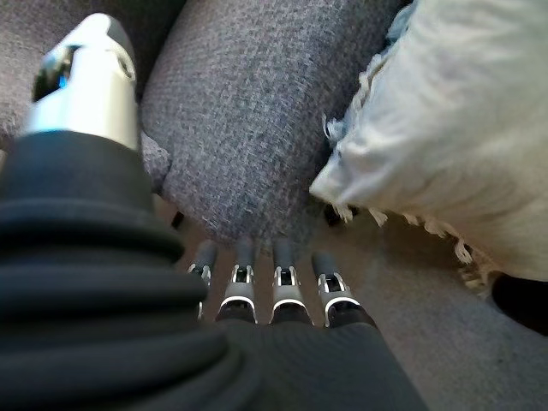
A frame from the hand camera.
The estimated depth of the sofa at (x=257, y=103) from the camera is 31.0 cm.
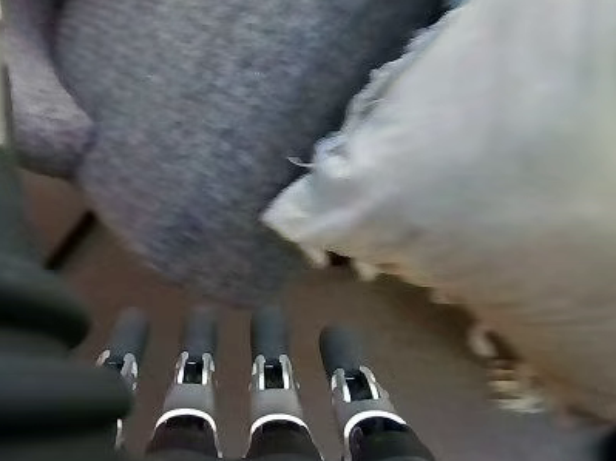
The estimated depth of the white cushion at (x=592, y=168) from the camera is 33.2 cm.
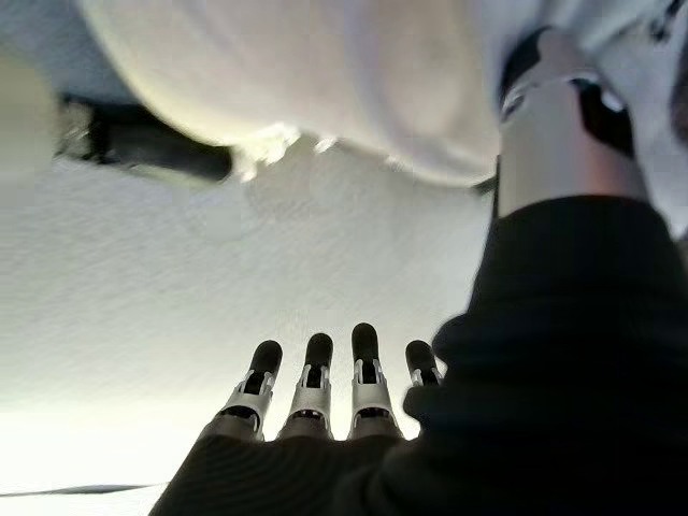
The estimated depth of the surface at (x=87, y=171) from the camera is 35.5 cm.
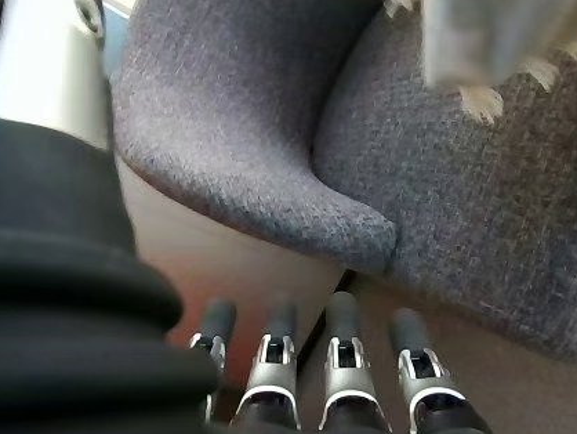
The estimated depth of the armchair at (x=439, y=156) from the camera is 51.2 cm.
